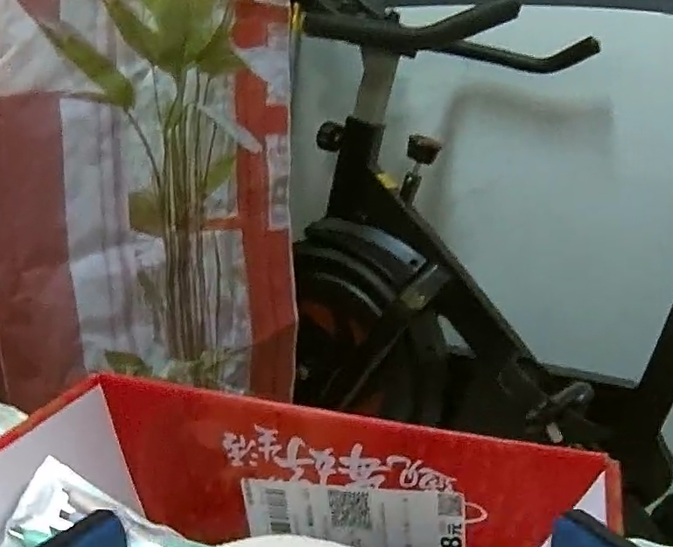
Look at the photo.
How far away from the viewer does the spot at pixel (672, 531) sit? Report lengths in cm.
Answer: 96.2 cm
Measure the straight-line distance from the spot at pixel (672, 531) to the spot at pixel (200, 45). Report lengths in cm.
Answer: 107.9 cm
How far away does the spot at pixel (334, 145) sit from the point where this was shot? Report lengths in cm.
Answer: 110.5 cm
